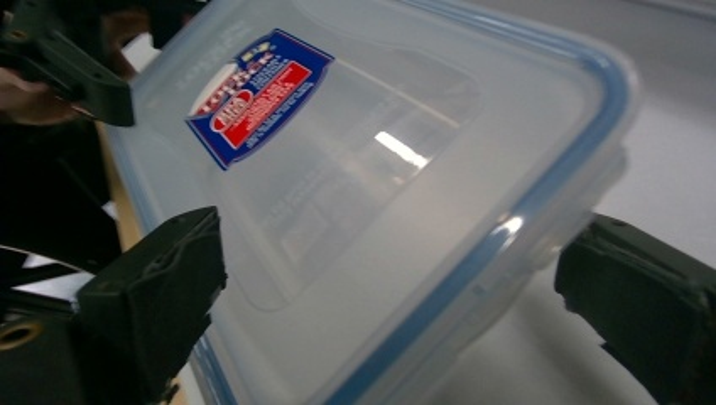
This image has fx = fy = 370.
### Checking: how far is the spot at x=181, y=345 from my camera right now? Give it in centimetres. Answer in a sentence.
The distance from the camera to the spot at x=181, y=345 is 7.2 centimetres.

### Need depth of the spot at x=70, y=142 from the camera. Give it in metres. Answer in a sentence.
The camera is separated from the spot at x=70, y=142 by 0.369 metres.

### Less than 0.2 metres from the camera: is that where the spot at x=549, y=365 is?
Yes

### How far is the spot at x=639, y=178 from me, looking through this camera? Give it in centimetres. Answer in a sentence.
The range from the camera to the spot at x=639, y=178 is 13.1 centimetres.

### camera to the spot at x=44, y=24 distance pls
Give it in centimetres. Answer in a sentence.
The distance between the lens and the spot at x=44, y=24 is 16.3 centimetres.

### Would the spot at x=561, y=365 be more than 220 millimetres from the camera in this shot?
No

